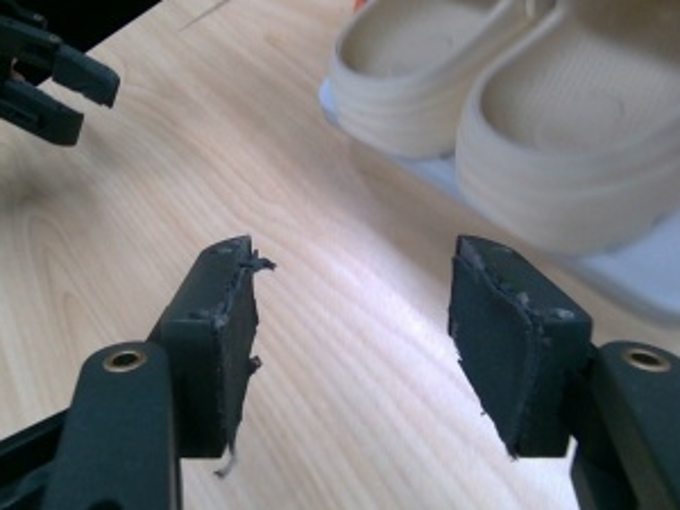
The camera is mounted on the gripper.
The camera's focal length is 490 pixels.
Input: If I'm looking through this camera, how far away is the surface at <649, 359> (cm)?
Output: Looks like 7.1 cm.
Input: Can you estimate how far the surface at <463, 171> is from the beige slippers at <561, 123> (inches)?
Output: About 1.8 in, straight-line.
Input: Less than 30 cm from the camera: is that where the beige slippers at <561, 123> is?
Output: Yes
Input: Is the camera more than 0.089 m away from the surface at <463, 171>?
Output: Yes
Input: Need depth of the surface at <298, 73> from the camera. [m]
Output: 0.349 m, roughly.
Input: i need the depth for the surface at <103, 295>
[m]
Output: Its depth is about 0.281 m.
